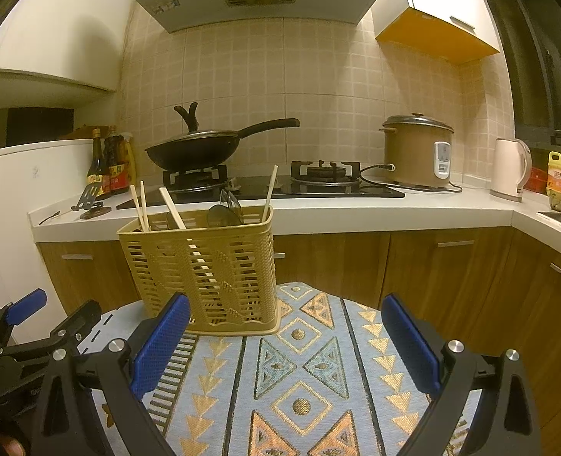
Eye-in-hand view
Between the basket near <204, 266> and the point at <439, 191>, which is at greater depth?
The point at <439, 191> is farther.
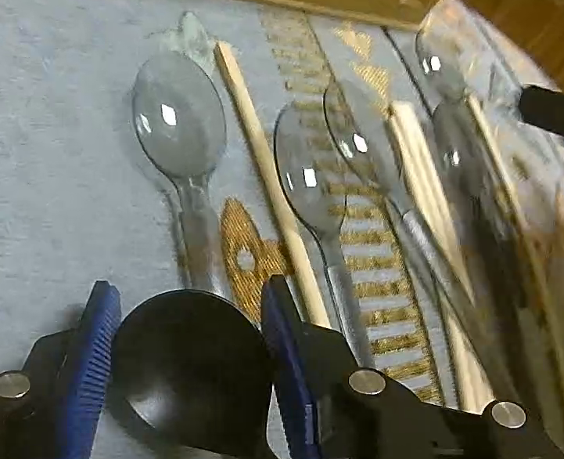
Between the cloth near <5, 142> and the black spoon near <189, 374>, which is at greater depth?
The cloth is farther.
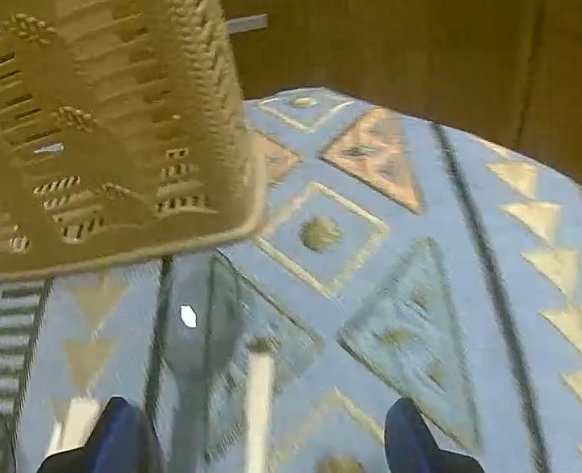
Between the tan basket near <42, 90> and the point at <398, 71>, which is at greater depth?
The point at <398, 71> is farther.
